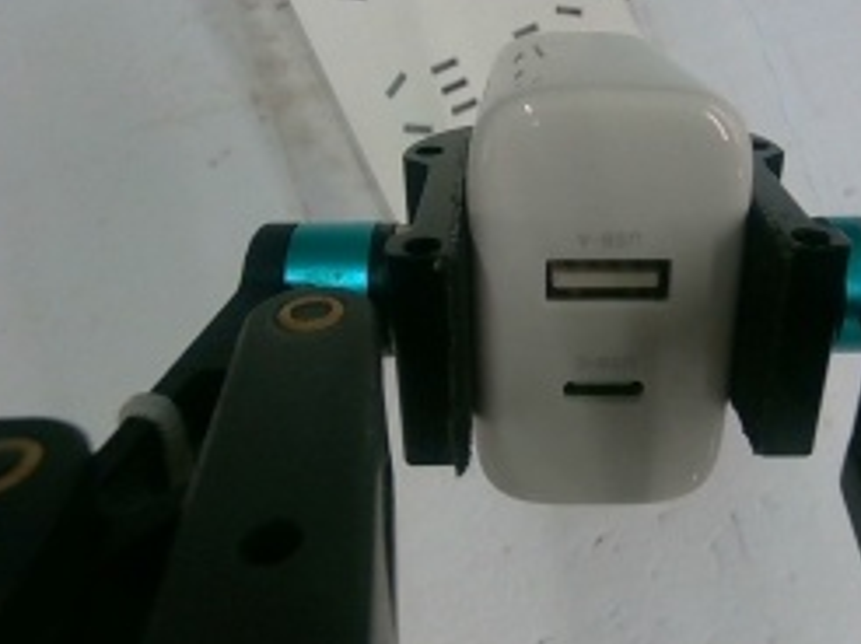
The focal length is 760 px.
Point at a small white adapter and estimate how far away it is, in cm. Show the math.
Pixel: (610, 148)
Edges: (477, 269), (736, 269)
Size in the image = 736 − 477 = 259 px
Real size ≈ 3.1 cm
Distance = focal length × real size ÷ size in the image = 760 × 3.1 ÷ 259 = 9.1 cm
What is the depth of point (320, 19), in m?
0.208
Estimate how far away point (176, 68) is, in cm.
22.9
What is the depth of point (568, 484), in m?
0.102
